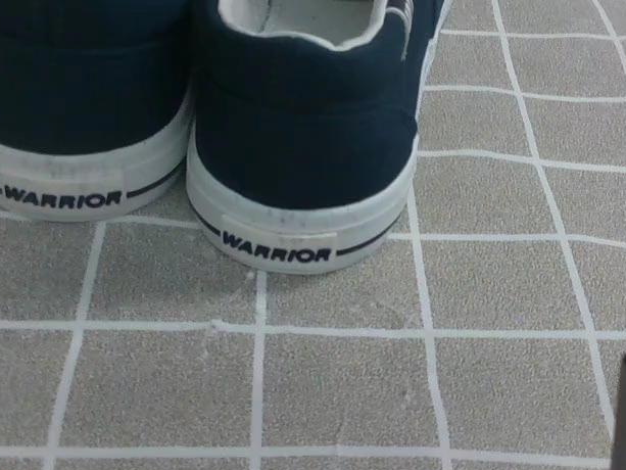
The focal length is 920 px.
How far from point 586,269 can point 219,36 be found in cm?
12.5

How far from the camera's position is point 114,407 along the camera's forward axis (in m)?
0.216

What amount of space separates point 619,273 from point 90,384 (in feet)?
0.482

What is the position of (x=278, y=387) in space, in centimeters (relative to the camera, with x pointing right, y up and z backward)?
(-0.8, -3.6, -22.4)

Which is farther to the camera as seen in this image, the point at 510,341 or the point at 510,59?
the point at 510,59

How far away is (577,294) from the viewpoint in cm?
25.4

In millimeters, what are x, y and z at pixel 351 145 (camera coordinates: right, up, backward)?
(9, 21, -219)

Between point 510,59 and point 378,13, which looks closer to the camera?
point 378,13

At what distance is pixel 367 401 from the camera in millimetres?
224

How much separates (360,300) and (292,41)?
7.7cm

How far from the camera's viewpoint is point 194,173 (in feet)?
0.800

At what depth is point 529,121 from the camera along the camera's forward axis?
1.001 ft

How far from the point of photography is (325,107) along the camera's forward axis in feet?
0.690

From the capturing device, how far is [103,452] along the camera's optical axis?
20.8cm

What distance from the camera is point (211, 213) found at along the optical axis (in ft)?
0.804

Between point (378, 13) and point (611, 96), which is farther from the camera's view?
point (611, 96)

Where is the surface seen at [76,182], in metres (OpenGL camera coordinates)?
(-0.061, 0.014, -0.242)

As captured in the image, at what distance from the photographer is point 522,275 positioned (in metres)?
0.257

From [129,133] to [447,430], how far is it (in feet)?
0.352

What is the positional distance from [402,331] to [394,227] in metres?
0.037

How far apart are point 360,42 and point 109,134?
0.069m
